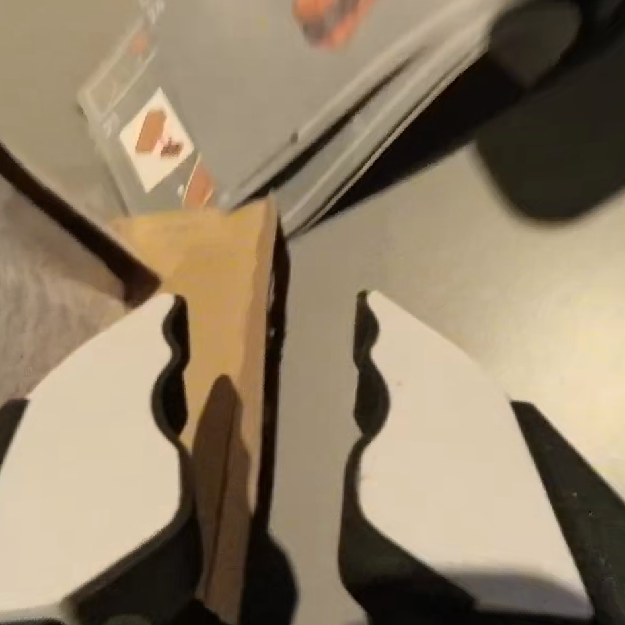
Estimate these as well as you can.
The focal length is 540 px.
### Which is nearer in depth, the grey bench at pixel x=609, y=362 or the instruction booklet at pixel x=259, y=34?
grey bench

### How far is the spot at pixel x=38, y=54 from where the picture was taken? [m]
0.283

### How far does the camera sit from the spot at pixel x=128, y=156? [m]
0.229

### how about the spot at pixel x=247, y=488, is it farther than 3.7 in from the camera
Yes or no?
Yes

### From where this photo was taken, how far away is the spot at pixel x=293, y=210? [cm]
19.1

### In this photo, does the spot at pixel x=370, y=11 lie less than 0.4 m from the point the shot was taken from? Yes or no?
Yes

